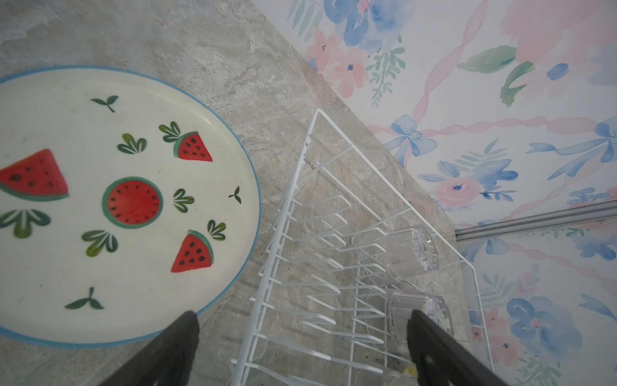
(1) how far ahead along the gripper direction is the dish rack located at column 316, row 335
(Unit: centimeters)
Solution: 11.9 cm
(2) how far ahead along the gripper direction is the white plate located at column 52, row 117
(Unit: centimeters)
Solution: 11.0 cm
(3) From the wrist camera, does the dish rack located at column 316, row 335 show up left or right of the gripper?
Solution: Right
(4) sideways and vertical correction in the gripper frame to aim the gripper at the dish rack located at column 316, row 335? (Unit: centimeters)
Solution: Right by 1.9 cm / down by 19.3 cm
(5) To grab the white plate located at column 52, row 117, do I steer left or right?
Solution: Left
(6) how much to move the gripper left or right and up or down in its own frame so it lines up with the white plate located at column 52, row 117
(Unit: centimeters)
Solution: Left by 18.5 cm / up by 6.6 cm
